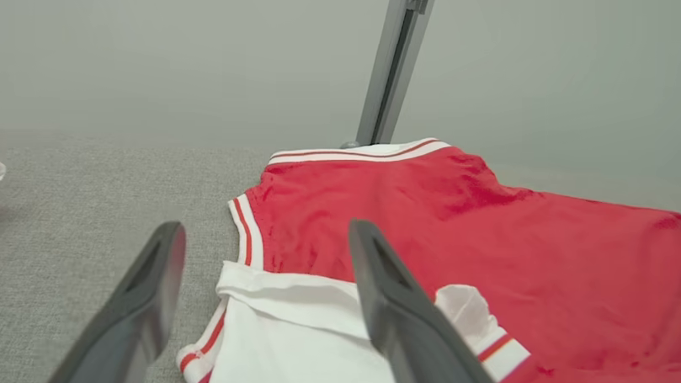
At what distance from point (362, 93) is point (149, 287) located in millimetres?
689

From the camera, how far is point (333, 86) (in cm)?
72.0

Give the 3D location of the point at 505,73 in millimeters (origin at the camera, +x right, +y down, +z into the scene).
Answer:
(272, -197, 742)

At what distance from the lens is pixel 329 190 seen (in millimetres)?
319

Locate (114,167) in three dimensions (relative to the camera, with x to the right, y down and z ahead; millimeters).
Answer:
(-190, -20, 325)

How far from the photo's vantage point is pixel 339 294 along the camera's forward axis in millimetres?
208

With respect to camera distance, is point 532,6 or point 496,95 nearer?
point 532,6

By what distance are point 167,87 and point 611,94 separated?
2.530ft

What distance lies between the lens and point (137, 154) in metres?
0.356

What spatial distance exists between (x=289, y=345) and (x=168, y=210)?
14.4 centimetres

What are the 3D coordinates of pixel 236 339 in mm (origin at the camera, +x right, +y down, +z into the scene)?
(-47, 69, 183)

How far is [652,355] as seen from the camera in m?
0.242

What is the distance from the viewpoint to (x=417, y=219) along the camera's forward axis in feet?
1.012

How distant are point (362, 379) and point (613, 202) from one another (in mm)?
364

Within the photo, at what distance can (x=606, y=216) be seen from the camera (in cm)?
38.8

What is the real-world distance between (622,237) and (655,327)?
104mm

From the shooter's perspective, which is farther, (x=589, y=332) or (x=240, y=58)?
(x=240, y=58)

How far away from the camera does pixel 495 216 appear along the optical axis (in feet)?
1.150

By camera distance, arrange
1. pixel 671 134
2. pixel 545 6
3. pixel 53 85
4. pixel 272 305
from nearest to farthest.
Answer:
pixel 272 305 < pixel 53 85 < pixel 545 6 < pixel 671 134

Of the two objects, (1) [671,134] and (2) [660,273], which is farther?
(1) [671,134]

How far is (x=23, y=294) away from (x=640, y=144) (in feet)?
3.263

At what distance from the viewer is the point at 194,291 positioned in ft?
0.719

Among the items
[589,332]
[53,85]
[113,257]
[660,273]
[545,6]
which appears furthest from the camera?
[545,6]
